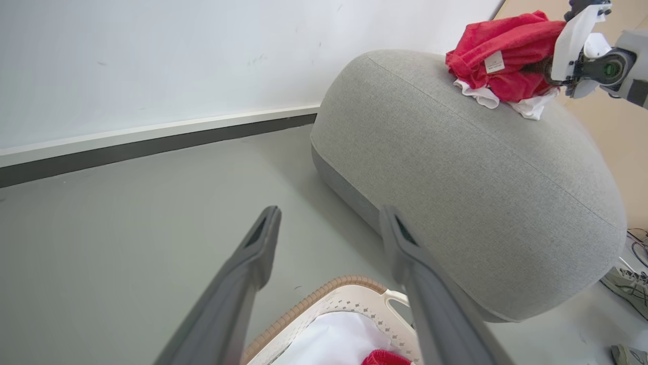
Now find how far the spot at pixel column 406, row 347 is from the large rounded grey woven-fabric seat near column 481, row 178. 26.2 centimeters
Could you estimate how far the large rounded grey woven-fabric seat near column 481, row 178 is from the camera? 36.3 centimeters
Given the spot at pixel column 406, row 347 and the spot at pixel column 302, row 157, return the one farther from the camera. the spot at pixel column 302, row 157
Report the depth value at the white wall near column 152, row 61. 41.1 centimeters
